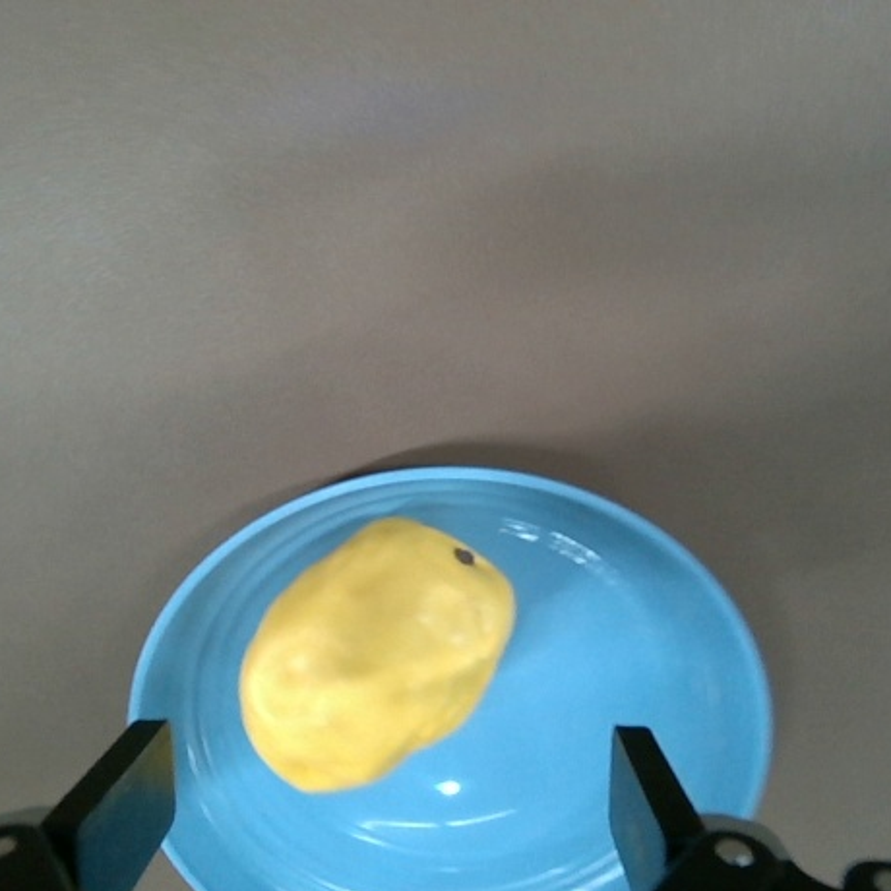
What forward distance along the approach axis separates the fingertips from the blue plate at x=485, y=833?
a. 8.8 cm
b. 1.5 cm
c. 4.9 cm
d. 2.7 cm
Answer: a.
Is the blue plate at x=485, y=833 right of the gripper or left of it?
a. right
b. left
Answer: a.
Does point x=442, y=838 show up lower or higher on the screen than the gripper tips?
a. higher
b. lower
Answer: b.
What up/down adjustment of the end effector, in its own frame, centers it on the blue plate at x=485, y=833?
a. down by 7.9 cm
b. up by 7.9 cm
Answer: a.
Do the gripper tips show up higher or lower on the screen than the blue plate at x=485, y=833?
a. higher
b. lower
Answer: a.
